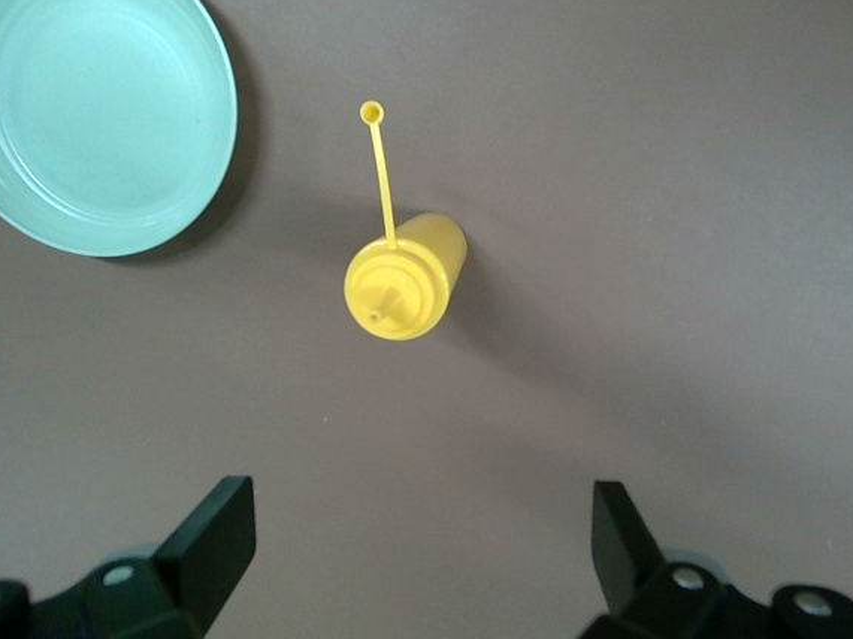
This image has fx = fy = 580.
Question: Find the gripper-frame vertical offset from the pointing axis to the mint-green plate @ column 112, row 94. Give it in inches. Count up as positive.
Answer: 6.3

Question: Find the gripper-frame vertical offset from the pointing axis to the yellow squeeze bottle @ column 401, row 279. Give it in inches. Use signs: + is up.
Answer: 2.0

Question: how far left or right do the fingers have to go to be in line with the yellow squeeze bottle @ column 401, row 279
Give it in inches. Count right as positive.
Answer: -0.6

Question: right shift needed to reach the mint-green plate @ column 112, row 94?
Answer: No

Question: How far ahead of the fingertips is the mint-green plate @ column 112, row 94, measured along the gripper's pointing direction (inches)?
Answer: 9.6

Question: Project the fingertip-to-yellow squeeze bottle @ column 401, row 279 vector onto the approach axis: how long is it (inches)?
Answer: 3.6

